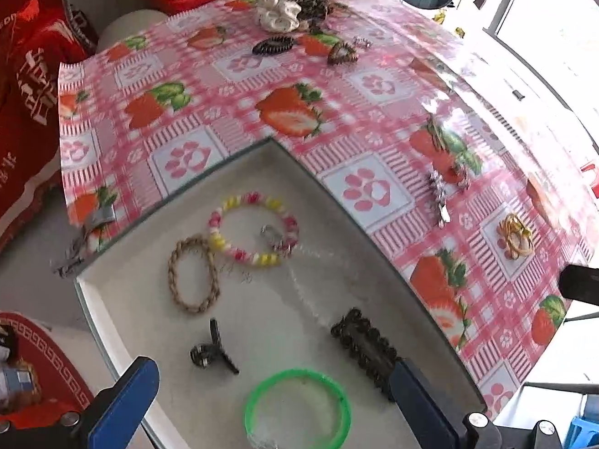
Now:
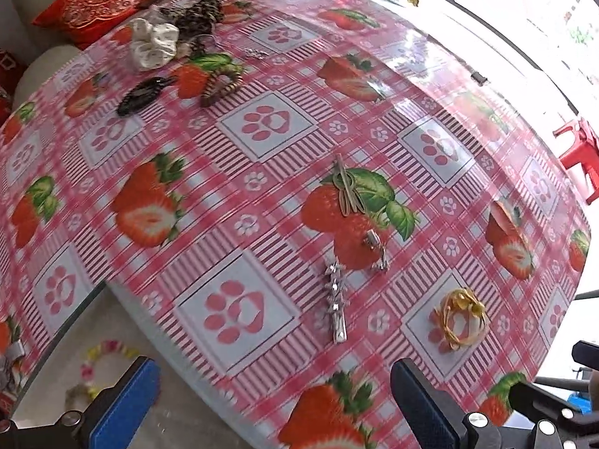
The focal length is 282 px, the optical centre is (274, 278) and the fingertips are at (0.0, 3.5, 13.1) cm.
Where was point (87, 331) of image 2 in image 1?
[231, 181]
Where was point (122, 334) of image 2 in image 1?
[267, 189]
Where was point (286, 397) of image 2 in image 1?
[407, 260]
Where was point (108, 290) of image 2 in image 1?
[274, 143]
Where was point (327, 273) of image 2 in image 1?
[432, 178]
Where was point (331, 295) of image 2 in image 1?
[437, 191]
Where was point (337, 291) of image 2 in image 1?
[440, 190]
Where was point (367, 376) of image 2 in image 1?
[461, 257]
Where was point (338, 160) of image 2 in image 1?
[431, 118]
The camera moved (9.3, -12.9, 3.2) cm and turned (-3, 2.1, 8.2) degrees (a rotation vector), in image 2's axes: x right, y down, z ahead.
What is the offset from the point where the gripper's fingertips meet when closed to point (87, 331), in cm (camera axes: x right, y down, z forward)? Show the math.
Match in image 1: (231, 181)
Lens distortion: too large to triangulate
Estimated depth ≈ 19.1 cm
Right of the camera ≈ -15.3 cm
Down from the camera ≈ 4.3 cm
Offset = (right, down, depth) - fingertips = (-15.3, 4.3, 19.1) - (0.0, 3.5, 13.1) = (-15.3, 0.8, 6.0) cm
Between the fingers? no
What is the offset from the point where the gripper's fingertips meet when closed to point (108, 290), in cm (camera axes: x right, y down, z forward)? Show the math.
Match in image 1: (274, 143)
Lens distortion: too large to triangulate
Estimated depth ≈ 18.2 cm
Right of the camera ≈ -12.3 cm
Down from the camera ≈ 0.9 cm
Offset = (right, down, depth) - fingertips = (-12.3, 0.9, 18.2) - (0.0, 3.5, 13.1) = (-12.3, -2.6, 5.1) cm
Between the fingers? no
